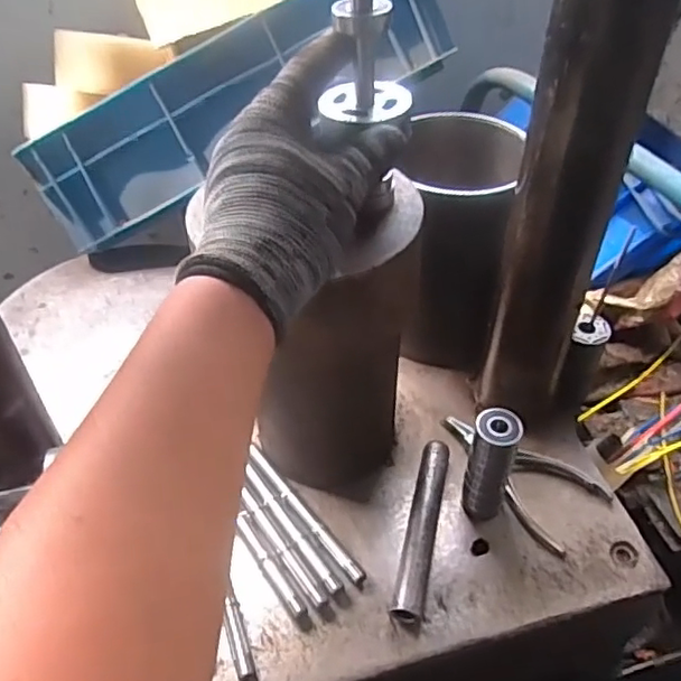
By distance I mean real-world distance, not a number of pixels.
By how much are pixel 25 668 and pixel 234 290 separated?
160 mm

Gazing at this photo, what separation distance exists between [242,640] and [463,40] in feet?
2.318

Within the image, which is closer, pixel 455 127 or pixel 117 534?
pixel 117 534

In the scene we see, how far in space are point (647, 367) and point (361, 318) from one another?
1.531 feet

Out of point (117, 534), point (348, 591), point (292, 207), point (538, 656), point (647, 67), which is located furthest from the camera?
point (538, 656)

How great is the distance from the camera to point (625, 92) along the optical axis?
37.6 cm

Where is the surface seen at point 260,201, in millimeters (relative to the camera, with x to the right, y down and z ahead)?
(-37, -65, 309)

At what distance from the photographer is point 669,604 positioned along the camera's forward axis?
0.618m

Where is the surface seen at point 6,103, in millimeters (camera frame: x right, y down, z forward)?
(-427, -302, 852)

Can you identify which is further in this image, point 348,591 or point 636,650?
point 636,650

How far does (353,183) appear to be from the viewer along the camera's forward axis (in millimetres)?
329

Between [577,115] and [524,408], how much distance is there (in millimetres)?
257

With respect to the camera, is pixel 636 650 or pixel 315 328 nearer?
pixel 315 328

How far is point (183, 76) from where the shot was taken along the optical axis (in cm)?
63.3

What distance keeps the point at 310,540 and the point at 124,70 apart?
546mm

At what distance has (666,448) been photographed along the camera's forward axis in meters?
0.622

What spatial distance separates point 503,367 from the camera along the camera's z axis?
21.50 inches

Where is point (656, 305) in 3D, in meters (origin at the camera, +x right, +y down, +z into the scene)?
(0.332, -0.037, 0.699)

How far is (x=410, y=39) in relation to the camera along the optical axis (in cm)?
63.6

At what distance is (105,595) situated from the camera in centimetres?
19.7

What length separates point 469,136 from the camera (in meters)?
0.598

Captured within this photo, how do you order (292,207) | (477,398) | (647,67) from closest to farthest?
(292,207)
(647,67)
(477,398)

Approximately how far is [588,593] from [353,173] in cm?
33.4
